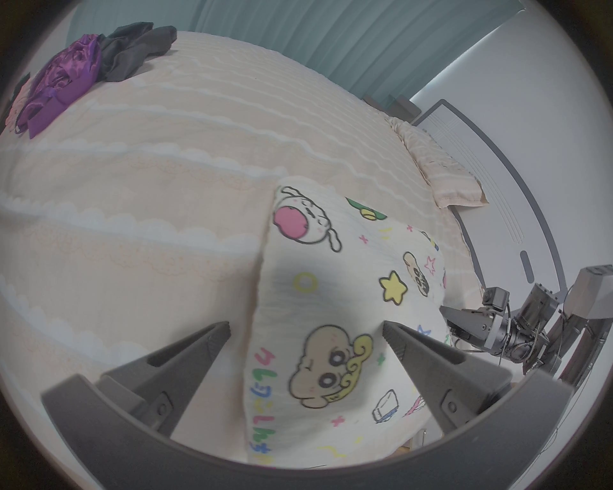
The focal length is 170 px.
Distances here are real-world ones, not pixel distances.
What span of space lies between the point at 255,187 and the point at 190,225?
6.5 centimetres

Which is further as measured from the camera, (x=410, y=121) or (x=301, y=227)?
(x=410, y=121)

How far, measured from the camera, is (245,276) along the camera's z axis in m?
0.11

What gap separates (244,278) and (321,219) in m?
0.06

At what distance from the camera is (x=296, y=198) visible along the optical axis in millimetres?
114

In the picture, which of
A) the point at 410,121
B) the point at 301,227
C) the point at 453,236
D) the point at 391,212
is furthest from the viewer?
the point at 410,121

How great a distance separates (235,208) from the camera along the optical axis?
12.2cm

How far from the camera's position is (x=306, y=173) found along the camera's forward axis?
0.18 m

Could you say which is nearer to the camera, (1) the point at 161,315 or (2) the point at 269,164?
(1) the point at 161,315

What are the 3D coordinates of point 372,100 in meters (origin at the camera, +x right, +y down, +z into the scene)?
(0.593, -1.284, 1.112)

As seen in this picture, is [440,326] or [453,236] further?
[453,236]

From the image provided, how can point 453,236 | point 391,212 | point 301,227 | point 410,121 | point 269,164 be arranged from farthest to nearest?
1. point 410,121
2. point 453,236
3. point 391,212
4. point 269,164
5. point 301,227

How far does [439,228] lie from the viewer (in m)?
0.41

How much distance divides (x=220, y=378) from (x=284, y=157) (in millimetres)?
207

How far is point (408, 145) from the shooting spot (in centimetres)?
66.9

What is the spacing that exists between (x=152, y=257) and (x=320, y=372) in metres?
0.12

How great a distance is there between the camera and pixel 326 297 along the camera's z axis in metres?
0.08

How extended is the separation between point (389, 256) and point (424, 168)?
75.2 cm

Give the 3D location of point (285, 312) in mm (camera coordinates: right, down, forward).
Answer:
(-10, 33, 76)

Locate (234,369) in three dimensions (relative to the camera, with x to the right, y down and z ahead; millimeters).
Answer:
(-42, 73, 78)

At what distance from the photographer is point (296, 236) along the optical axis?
97 millimetres

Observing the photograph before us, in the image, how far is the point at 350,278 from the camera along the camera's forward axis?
0.303 feet

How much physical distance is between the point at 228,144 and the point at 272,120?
0.334 feet
